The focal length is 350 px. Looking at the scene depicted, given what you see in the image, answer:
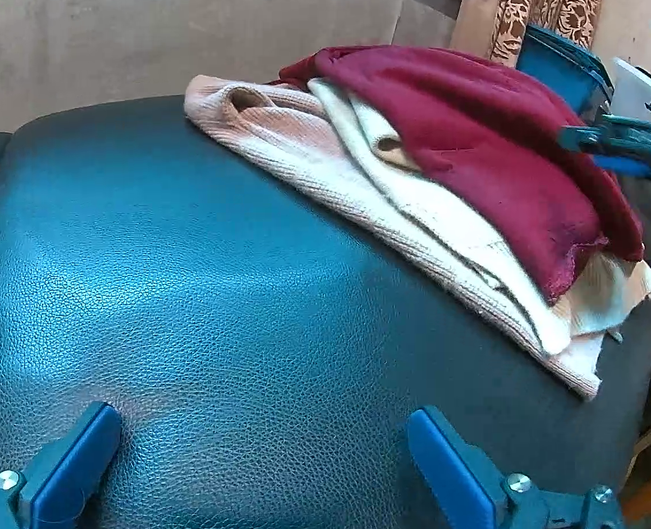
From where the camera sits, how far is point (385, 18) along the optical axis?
26.26 inches

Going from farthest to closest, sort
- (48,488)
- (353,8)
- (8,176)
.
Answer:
1. (353,8)
2. (8,176)
3. (48,488)

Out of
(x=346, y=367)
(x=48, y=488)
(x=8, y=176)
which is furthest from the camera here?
(x=8, y=176)

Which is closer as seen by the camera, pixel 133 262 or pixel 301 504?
pixel 301 504

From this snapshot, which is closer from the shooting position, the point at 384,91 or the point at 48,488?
the point at 48,488

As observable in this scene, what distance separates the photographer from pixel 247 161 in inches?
10.29

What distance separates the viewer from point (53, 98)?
1.340 feet

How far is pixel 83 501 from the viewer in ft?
0.206

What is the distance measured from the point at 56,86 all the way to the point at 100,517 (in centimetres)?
60.9

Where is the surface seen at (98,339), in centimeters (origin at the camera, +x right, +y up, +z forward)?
(-9.5, -3.0, 12.6)

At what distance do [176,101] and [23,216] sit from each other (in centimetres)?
24.0

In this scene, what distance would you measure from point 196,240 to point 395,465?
14.8cm

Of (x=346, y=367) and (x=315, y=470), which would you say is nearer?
(x=315, y=470)

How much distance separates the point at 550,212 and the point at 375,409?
197 millimetres

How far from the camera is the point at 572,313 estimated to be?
7.48 inches

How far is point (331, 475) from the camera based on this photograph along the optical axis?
0.112 m

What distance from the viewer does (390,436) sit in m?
0.129

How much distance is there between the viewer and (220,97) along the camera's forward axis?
266 mm

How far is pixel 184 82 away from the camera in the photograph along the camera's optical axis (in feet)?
1.778

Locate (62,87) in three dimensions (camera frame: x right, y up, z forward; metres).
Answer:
(-0.403, 0.307, 0.407)

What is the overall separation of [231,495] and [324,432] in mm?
43

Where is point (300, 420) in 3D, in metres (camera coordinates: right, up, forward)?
(-0.008, -0.059, 0.125)

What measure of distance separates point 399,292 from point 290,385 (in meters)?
0.084
